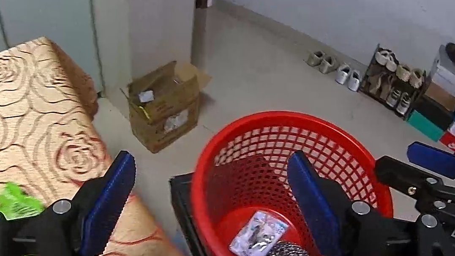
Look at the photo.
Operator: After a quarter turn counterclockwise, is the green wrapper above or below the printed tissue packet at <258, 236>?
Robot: below
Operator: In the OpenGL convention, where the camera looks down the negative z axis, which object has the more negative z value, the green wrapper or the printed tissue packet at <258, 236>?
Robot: the printed tissue packet
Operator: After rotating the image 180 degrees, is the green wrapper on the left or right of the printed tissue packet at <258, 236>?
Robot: right
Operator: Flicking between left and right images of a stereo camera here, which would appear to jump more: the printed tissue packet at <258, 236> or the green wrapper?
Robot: the green wrapper
